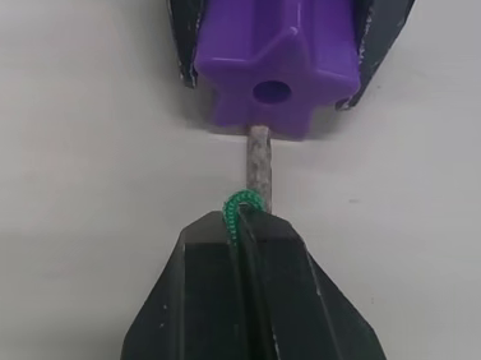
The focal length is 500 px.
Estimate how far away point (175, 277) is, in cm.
7.3
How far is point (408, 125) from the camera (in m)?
0.112
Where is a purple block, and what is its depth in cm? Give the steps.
Location: (277, 52)
Edge pixels: (198, 46), (353, 27)
Apparent size = sqrt((353 - 198)**2 + (46 - 27)**2) = 156 px
Actual size ~ 3.0 cm
Depth = focal length * actual size / apparent size = 500 * 3.0 / 156 = 9.6 cm
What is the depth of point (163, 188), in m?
0.106
